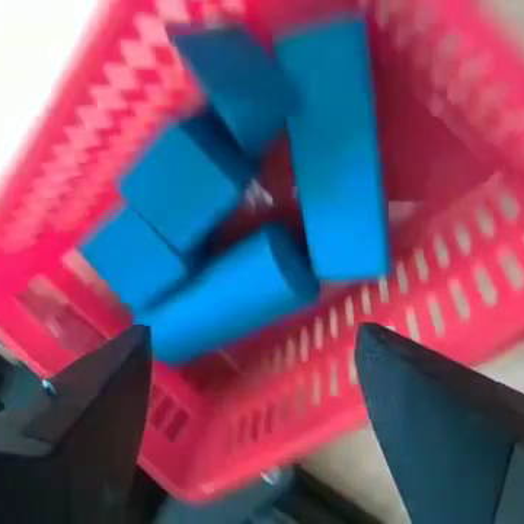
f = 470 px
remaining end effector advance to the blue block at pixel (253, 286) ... 3.7 cm.
